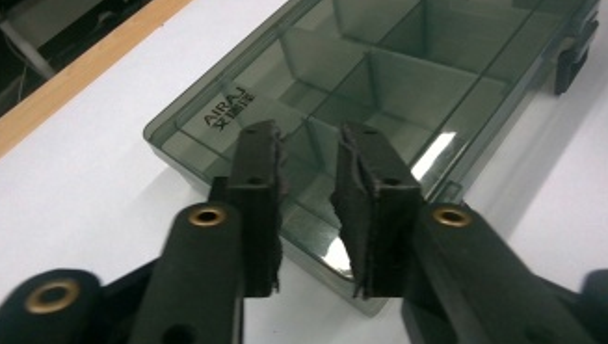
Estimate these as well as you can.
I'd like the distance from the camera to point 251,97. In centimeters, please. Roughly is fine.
19 centimeters.

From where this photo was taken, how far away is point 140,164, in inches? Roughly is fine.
10 inches.

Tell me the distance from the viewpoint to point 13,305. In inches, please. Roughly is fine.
2 inches.

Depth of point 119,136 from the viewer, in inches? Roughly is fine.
11 inches.

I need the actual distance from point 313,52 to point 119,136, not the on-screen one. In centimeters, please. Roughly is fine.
15 centimeters.

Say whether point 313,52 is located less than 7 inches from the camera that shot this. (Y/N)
N.

